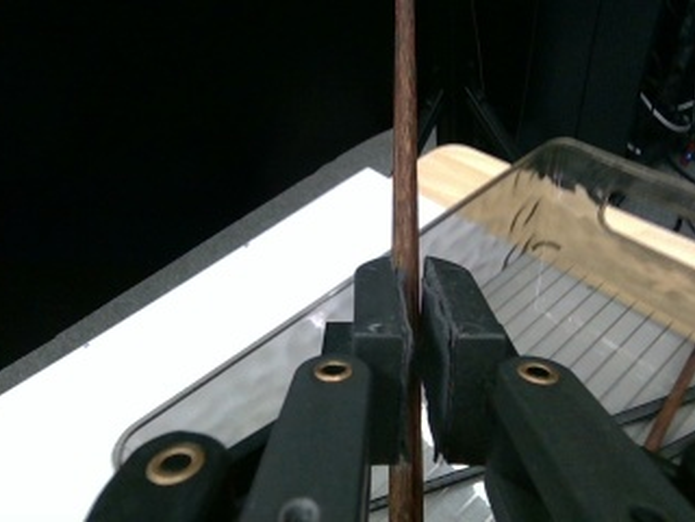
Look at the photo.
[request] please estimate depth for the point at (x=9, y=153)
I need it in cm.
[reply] Approx. 61.6 cm.
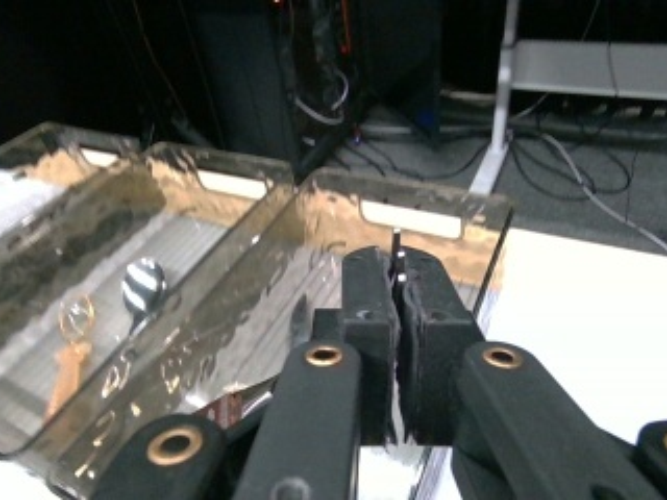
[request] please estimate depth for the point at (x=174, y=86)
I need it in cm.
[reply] Approx. 150.3 cm.
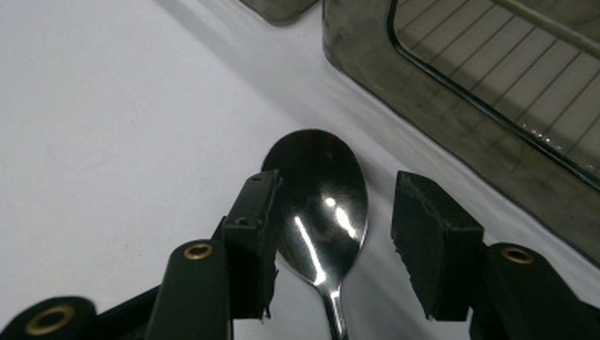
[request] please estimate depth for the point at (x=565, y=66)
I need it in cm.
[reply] Approx. 13.4 cm.
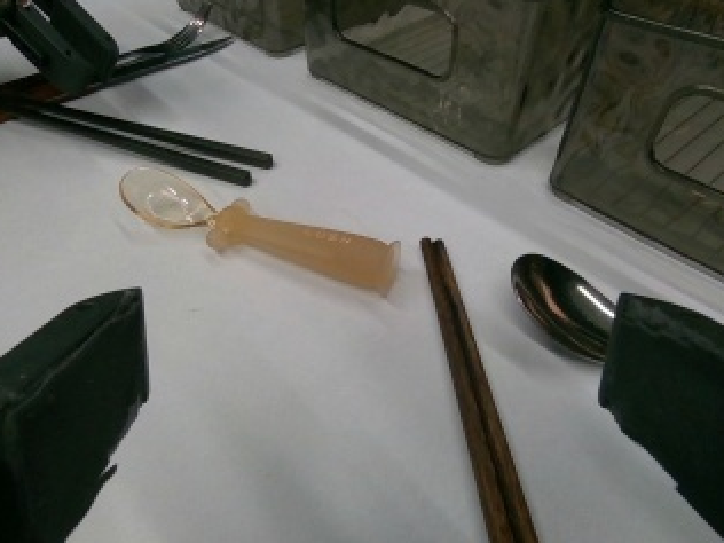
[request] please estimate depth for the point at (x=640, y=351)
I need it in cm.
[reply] Approx. 8.0 cm.
